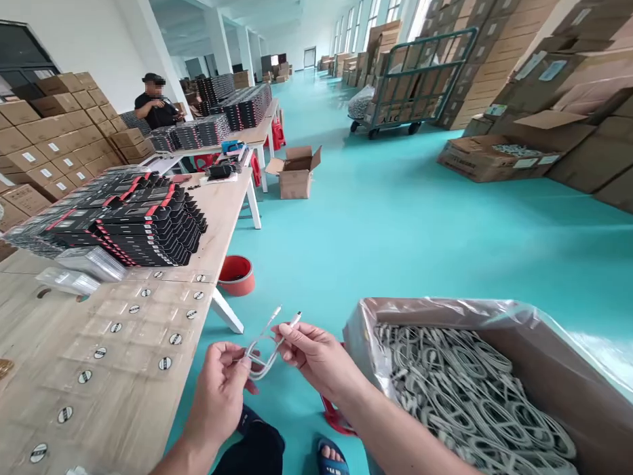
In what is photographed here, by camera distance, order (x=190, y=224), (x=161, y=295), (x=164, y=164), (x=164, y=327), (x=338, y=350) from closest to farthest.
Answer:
(x=338, y=350)
(x=164, y=327)
(x=161, y=295)
(x=190, y=224)
(x=164, y=164)

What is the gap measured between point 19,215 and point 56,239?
2.114m

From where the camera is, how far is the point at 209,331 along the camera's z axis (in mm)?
989

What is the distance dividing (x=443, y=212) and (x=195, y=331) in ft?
7.664

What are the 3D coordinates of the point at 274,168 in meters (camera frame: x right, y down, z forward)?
(-0.426, -0.938, 2.194)

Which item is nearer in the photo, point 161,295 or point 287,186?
point 161,295

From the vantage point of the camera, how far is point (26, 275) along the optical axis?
0.595 meters

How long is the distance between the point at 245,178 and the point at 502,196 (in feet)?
7.588

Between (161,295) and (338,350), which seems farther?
(161,295)

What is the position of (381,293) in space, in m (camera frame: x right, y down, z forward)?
(0.361, 0.464, 1.630)

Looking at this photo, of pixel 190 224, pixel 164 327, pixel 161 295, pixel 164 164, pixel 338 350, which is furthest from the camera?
pixel 164 164

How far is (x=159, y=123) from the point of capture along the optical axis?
1.943 meters

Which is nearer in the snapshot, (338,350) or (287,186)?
(338,350)

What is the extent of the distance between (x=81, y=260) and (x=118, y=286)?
0.624 ft

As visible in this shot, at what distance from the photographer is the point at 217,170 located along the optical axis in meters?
1.337

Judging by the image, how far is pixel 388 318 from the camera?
2.036 ft

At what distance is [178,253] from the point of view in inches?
26.97

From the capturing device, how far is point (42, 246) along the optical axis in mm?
535

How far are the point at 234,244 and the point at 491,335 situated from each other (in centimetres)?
148.3

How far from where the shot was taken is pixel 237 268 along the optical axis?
1331 mm

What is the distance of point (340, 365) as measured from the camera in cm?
30.6

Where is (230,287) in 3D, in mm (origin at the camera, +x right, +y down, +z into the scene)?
(-558, 450, 1361)

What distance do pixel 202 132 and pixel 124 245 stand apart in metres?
1.856
